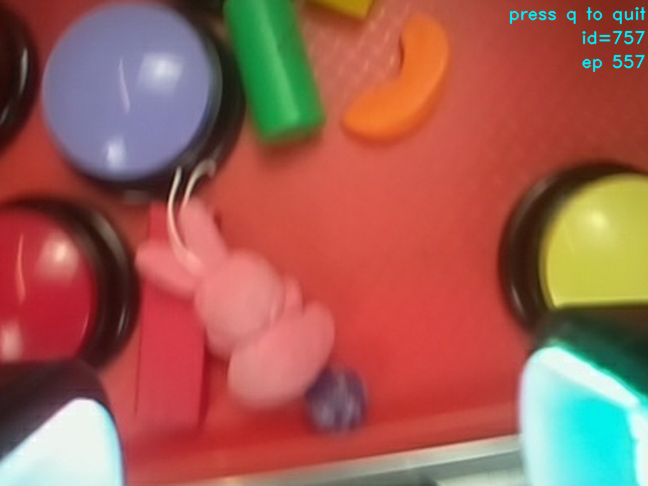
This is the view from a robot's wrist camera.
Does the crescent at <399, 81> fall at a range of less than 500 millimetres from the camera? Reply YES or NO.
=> YES
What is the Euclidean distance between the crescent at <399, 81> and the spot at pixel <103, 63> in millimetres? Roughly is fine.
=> Estimated: 123 millimetres.
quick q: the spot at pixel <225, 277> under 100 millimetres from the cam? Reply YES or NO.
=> NO
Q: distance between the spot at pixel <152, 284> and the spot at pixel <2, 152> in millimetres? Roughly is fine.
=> Somewhere around 102 millimetres.
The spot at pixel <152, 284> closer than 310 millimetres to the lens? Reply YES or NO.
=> YES
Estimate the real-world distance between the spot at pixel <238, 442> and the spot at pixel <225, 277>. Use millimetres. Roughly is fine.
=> Best guess: 78 millimetres.
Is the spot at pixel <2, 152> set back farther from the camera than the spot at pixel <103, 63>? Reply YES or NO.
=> YES
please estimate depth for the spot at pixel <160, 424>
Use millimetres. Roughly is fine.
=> Close to 232 millimetres.
